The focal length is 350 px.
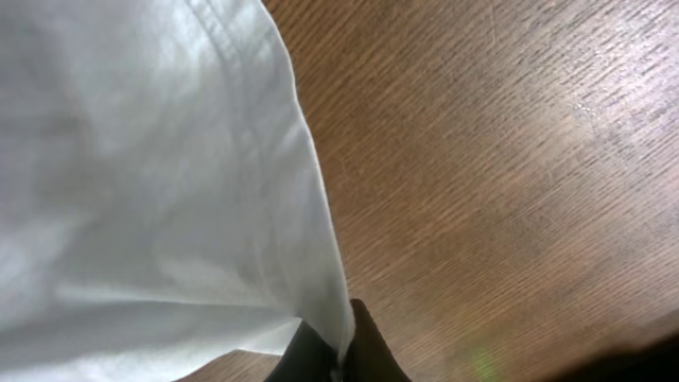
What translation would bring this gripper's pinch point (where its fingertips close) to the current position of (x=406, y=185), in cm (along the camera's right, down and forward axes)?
(2.8, -3.7, 4.3)

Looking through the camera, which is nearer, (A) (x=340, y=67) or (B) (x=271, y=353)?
(A) (x=340, y=67)

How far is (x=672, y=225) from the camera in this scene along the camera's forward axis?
0.466 ft

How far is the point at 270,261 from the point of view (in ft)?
0.50

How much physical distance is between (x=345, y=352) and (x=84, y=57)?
0.12m

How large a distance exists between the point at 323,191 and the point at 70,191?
0.10m

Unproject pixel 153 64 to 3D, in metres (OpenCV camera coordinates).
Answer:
(-0.062, -0.043, 0.116)

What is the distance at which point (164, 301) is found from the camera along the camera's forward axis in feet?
0.53

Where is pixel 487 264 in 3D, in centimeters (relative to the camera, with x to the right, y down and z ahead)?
(6.8, 3.4, 15.5)

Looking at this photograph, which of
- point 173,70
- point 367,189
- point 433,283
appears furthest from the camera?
point 433,283

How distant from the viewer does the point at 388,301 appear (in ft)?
0.55

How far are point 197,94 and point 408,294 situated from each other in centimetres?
12.6

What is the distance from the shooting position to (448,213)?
143 mm

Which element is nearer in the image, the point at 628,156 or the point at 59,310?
the point at 628,156

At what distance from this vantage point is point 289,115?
12.4 cm

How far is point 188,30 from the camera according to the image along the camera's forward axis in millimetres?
111

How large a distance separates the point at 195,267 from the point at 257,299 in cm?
3.2

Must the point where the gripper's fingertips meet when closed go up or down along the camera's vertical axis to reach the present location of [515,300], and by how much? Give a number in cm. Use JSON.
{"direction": "down", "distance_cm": 1.8}

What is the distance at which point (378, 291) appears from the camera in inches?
6.48

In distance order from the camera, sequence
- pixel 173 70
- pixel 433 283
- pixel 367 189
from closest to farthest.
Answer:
pixel 173 70 → pixel 367 189 → pixel 433 283

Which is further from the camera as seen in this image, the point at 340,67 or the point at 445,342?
the point at 445,342

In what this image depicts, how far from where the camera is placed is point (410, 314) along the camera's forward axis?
171mm

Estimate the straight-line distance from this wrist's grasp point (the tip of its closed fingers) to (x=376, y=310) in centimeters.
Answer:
8.2

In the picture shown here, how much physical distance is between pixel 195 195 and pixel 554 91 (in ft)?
0.46

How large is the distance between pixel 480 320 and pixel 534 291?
3.0cm

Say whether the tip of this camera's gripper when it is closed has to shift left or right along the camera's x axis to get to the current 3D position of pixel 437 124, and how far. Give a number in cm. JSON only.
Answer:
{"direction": "right", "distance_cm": 3.7}

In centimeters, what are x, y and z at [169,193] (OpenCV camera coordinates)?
(-6.7, 0.2, 13.8)
